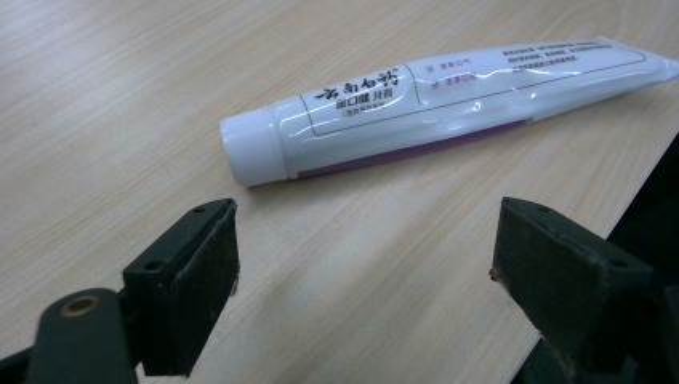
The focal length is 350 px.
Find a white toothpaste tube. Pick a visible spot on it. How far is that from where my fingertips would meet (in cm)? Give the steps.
Where the fingertips would meet: pixel (369, 215), depth ≈ 11.4 cm
White toothpaste tube: pixel (394, 114), depth ≈ 13.2 cm
Forward = object depth - fingertip depth = 13.2 - 11.4 = 1.8 cm
Right of the fingertips ≈ 1.1 cm
Down from the fingertips ≈ -3.7 cm
Straight-line distance = sqrt(forward^2 + right^2 + down^2) = sqrt(1.8^2 + 1.1^2 + (-3.7)^2) = 4.3 cm
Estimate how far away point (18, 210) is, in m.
0.135
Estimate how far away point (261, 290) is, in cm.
12.3
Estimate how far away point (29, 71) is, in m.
0.170
